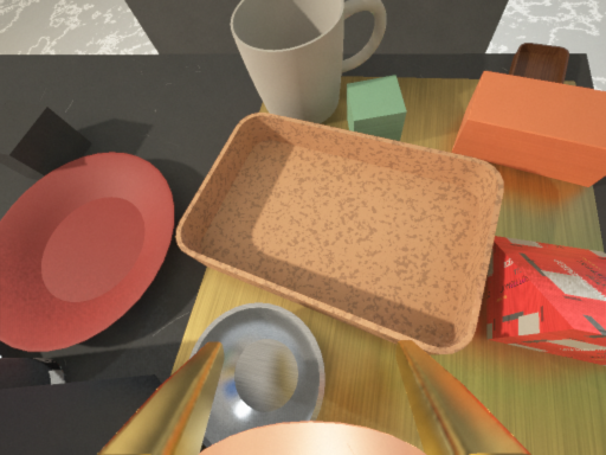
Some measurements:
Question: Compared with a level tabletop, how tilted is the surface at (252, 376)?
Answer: 0 degrees

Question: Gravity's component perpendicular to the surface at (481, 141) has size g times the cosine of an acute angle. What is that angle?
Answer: 90 degrees

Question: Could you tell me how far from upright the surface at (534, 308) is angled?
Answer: 0 degrees

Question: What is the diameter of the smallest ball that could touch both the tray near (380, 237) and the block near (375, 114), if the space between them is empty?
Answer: 0.2 in

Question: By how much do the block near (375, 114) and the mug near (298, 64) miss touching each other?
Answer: 0.4 in

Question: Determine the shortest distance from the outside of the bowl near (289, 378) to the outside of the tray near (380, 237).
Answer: 0.3 in

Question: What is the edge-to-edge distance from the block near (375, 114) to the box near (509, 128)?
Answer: 1.7 in

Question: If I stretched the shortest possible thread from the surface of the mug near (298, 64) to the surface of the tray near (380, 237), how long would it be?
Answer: 0.5 in

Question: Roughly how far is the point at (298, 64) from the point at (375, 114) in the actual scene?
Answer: 2.7 in

